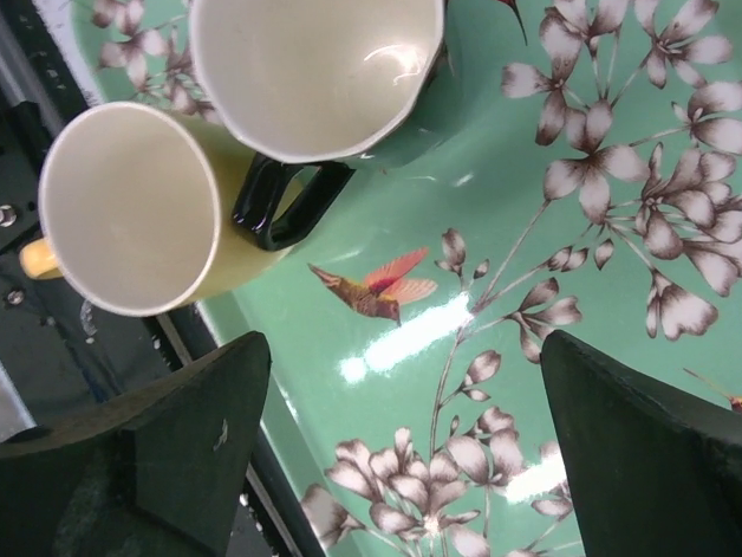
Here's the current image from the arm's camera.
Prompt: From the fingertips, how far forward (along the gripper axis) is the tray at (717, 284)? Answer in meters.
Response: Looks like 0.073 m.

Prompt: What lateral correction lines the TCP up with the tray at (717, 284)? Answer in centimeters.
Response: Around 15.0 cm to the right.

